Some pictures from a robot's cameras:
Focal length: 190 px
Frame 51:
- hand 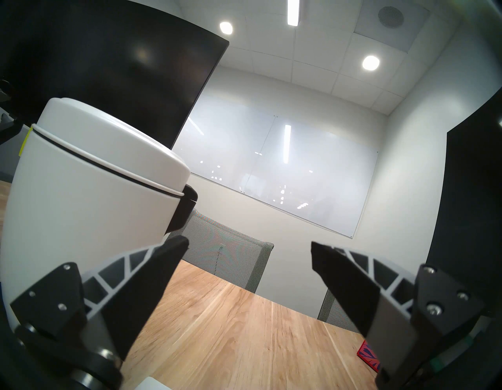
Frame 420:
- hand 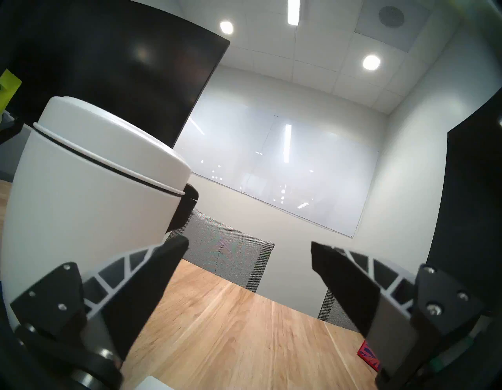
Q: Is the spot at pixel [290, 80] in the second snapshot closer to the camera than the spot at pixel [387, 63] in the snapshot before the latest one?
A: nope
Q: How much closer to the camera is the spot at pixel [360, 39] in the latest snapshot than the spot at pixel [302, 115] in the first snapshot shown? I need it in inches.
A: 37.5 inches
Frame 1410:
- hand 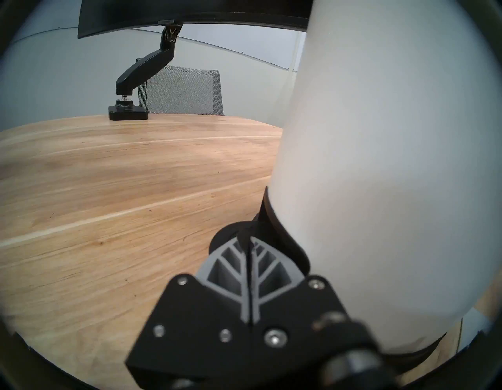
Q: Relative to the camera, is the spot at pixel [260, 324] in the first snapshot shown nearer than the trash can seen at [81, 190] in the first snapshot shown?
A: nope
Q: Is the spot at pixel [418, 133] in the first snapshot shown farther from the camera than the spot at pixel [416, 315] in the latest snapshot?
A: yep
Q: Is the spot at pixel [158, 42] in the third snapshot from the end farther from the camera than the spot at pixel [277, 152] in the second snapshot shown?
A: nope
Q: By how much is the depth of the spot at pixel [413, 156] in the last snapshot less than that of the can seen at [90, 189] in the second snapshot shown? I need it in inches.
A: 2.8 inches
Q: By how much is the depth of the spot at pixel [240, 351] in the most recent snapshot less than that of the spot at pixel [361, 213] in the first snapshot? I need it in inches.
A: 85.3 inches
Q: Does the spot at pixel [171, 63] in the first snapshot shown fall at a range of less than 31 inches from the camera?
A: yep
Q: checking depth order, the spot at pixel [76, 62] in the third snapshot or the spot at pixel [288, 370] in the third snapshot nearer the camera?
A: the spot at pixel [288, 370] in the third snapshot
